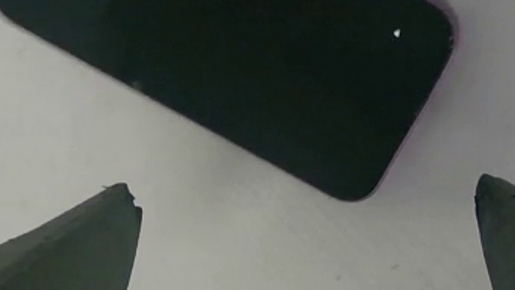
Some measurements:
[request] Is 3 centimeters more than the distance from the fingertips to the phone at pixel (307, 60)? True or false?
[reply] False
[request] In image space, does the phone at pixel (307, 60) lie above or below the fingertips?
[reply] Above
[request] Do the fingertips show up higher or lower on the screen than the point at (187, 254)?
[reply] Higher
